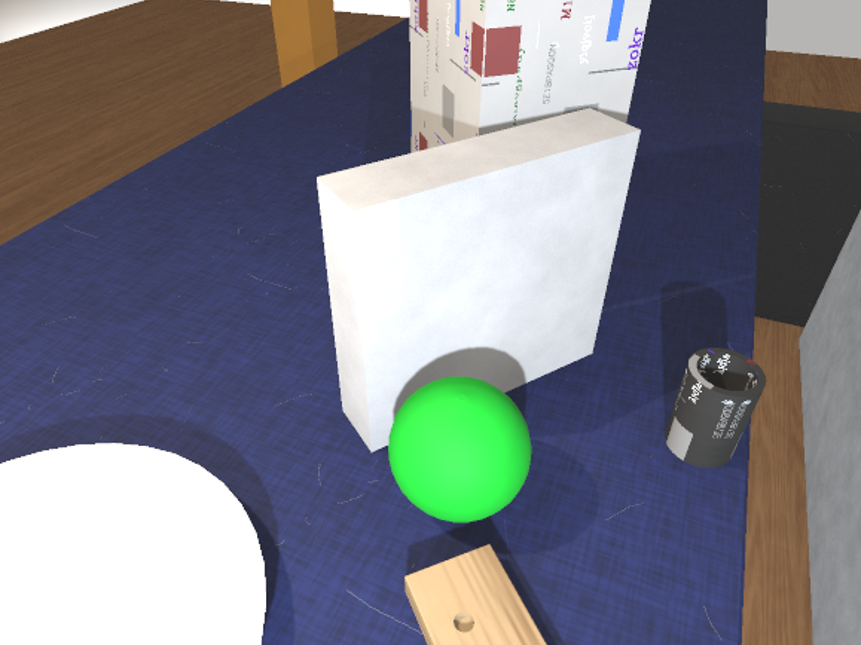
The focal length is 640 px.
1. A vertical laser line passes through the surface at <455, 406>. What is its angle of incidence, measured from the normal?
9 degrees.
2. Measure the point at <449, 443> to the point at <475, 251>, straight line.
4in.
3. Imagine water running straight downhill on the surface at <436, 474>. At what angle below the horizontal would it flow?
64 degrees.
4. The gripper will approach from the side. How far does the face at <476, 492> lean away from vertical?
14 degrees.
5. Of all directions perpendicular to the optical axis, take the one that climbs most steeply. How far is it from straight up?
38 degrees.
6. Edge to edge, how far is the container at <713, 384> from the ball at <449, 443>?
3in.
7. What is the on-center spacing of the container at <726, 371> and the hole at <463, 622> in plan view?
7in.
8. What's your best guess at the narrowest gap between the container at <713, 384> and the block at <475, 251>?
3in.
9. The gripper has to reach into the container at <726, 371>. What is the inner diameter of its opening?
1in.
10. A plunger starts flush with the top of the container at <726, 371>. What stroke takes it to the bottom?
2in.
